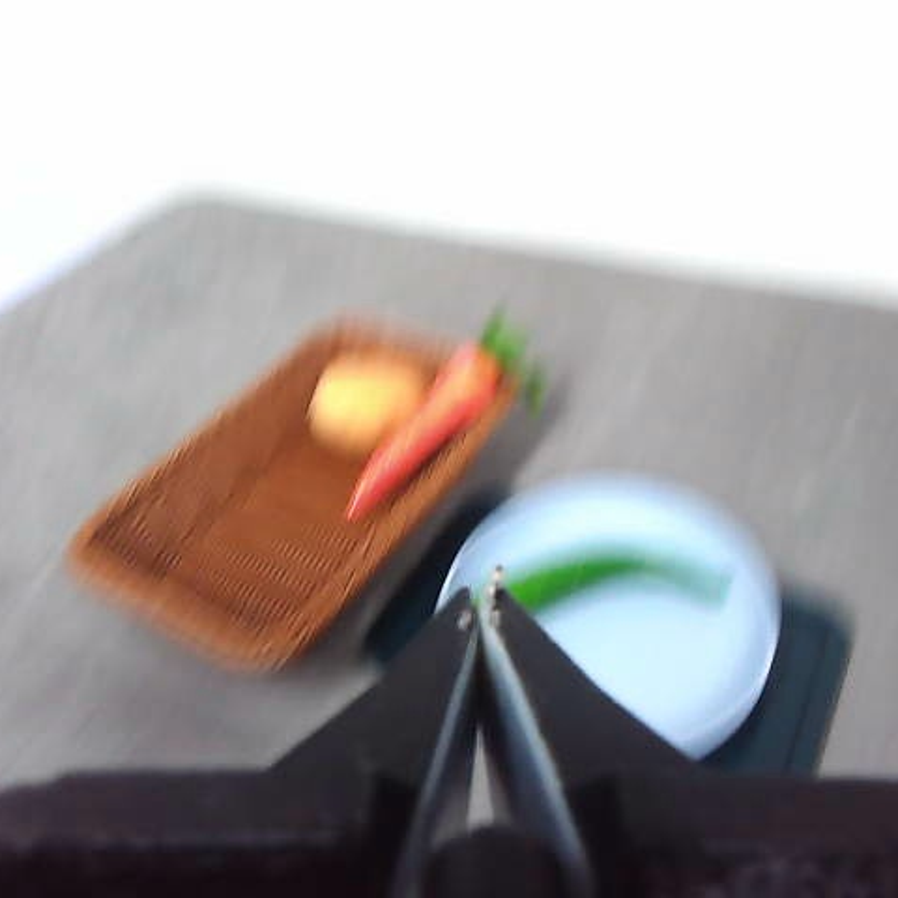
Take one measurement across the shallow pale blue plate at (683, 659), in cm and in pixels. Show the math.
True size ~ 19.0 cm
Edge pixels: (500, 509), (767, 671)
Size in the image = sqrt((767 - 500)**2 + (671 - 509)**2) = 312 px
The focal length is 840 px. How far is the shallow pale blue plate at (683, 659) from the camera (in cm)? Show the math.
Depth = focal length * true size / size in the image = 840 * 19.0 / 312 = 51.2 cm
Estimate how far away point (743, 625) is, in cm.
49.2
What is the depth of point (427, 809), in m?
0.081
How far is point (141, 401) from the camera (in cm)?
74.4
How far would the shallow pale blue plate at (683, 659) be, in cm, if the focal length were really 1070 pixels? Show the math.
Depth = focal length * true size / size in the image = 1070 * 19.0 / 312 = 65.2 cm
